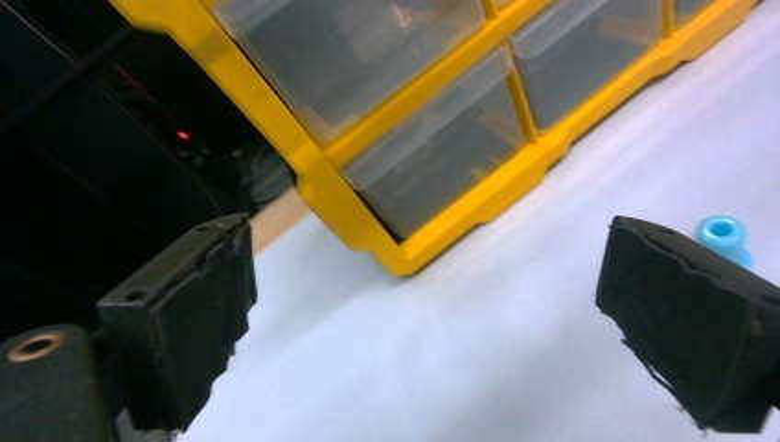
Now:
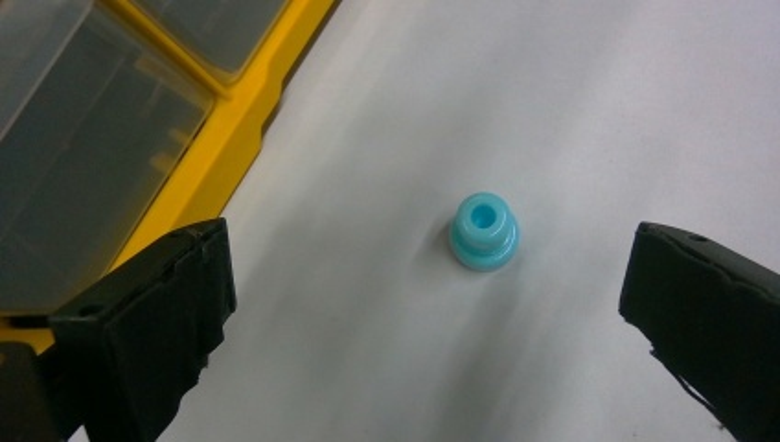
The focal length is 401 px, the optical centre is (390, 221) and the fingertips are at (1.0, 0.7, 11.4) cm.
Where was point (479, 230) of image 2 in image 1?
[714, 237]
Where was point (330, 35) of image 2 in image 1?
[614, 122]
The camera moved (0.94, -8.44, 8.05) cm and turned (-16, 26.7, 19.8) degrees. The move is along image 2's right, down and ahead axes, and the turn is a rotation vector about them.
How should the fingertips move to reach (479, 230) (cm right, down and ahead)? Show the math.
Same point in image 1: (714, 237)
Lens distortion: small
Corrected for the turn = (714, 237) rotated by (16, -26.7, -19.8) degrees = (460, 66)
Disparity in y = 66 - 230 = -164 px
Pixels from centre = 66 - 221 = -155 px
Depth = (focal length * move down - pixels from centre * move ahead) / disparity = (401 * (-8.44) - (-155) * 8.05) / (-164) = (-3384.44 - (-1247.75)) / (-164) = -2136.69 / (-164) = 13.0 cm
Right of the camera = (x - centre x) * depth / focal length = (479 - 390) * 13.0 / 401 = 2.9 cm
Down from the camera = (y - centre y) * depth / focal length = (230 - 221) * 13.0 / 401 = 0.3 cm
Offset = (right, down, depth) - fingertips = (2.9, 0.3, 13.0) - (1.0, 0.7, 11.4) = (1.9, -0.4, 1.6) cm
Between the fingers? no
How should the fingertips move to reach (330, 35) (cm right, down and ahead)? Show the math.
Same point in image 1: (614, 122)
Lens distortion: small
Corrected for the turn = (614, 122) rotated by (16, -26.7, -19.8) degrees = (359, -30)
Disparity in y = -30 - 35 = -65 px
Pixels from centre = -30 - 221 = -251 px
Depth = (focal length * move down - pixels from centre * move ahead) / disparity = (401 * (-8.44) - (-251) * 8.05) / (-65) = (-3384.44 - (-2020.55)) / (-65) = -1363.89 / (-65) = 21.0 cm
Right of the camera = (x - centre x) * depth / focal length = (330 - 390) * 21.0 / 401 = -3.1 cm
Down from the camera = (y - centre y) * depth / focal length = (35 - 221) * 21.0 / 401 = -9.7 cm
Offset = (right, down, depth) - fingertips = (-3.1, -9.7, 21.0) - (1.0, 0.7, 11.4) = (-4.1, -10.4, 9.6) cm
Between the fingers? no
